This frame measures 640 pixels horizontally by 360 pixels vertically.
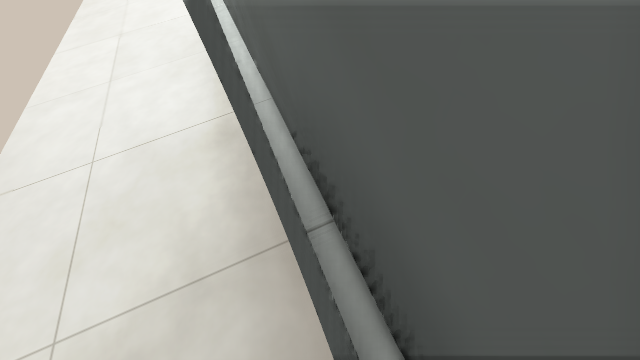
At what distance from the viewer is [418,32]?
109 millimetres

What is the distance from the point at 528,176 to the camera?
0.285ft

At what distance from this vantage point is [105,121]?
1.05 meters

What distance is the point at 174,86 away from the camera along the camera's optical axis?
1.14m

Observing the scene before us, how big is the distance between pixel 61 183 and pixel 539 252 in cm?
124.9

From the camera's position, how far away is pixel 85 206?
0.79 metres

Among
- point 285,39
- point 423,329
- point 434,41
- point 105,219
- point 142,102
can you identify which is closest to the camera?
point 434,41

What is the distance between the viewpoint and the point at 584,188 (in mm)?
72

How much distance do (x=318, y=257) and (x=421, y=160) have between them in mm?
500

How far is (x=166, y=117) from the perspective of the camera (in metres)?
1.01

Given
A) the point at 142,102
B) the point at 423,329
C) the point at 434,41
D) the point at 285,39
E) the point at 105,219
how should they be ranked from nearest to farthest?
the point at 434,41 → the point at 423,329 → the point at 285,39 → the point at 105,219 → the point at 142,102

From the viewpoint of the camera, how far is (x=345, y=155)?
0.990 ft

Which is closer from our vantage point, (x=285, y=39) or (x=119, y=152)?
(x=285, y=39)

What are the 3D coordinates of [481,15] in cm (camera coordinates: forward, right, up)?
(8.0, 5.2, 5.3)

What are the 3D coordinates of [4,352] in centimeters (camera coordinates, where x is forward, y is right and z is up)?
(56.5, -71.8, -39.3)

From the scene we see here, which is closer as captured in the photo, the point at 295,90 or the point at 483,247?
the point at 483,247

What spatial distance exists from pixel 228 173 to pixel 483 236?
77.0 centimetres

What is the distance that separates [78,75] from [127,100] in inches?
20.27

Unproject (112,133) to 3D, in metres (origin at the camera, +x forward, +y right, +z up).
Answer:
(0.995, -0.831, 0.186)

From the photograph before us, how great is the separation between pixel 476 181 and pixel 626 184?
4.9cm

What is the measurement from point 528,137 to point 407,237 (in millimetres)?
149

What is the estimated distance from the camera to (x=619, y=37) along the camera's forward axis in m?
0.05
